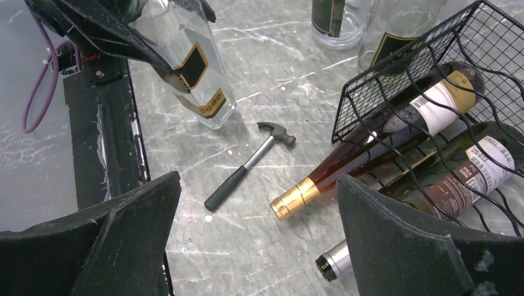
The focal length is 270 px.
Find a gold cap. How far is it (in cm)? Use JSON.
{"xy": [286, 205], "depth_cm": 33.7}
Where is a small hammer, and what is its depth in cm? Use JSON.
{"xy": [278, 135], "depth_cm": 41.4}
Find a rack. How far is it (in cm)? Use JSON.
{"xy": [481, 44], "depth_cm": 45.1}
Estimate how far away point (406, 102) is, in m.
0.341
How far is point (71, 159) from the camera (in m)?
0.452
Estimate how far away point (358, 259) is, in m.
0.113
